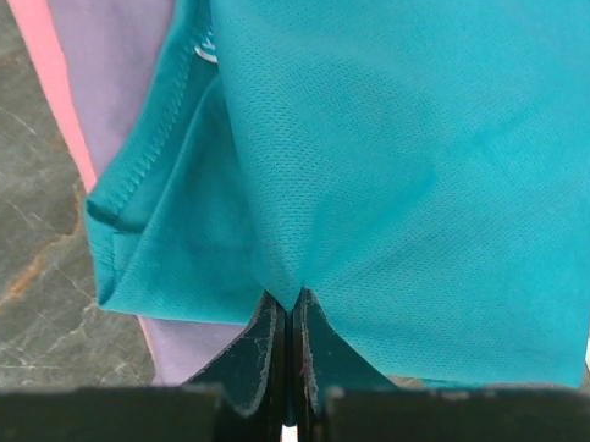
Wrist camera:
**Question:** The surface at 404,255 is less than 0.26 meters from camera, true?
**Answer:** yes

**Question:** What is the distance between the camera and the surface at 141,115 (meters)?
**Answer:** Looks like 0.173 meters.

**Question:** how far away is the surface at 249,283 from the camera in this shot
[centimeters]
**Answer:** 18.3 centimeters, roughly.

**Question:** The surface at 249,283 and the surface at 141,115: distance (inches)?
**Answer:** roughly 2.9 inches

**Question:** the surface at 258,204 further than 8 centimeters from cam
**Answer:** yes

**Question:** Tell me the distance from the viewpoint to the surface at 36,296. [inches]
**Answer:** Close to 8.2 inches.

